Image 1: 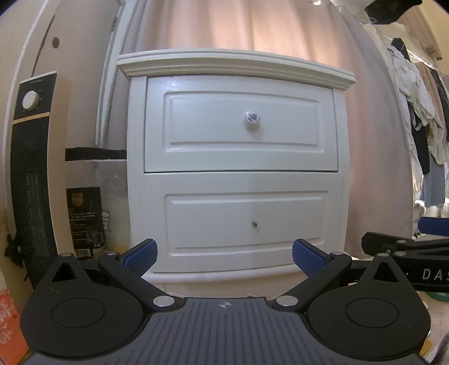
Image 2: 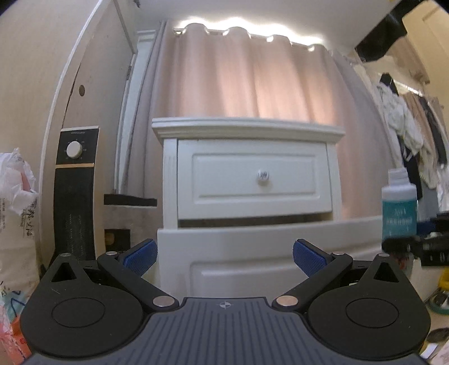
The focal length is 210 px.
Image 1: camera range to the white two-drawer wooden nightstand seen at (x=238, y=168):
37 cm
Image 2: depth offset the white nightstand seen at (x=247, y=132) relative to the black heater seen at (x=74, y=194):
12 cm
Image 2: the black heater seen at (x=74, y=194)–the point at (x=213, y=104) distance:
80 cm
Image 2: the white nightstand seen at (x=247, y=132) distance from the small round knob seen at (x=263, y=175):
11 cm
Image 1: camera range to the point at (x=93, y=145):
78 cm
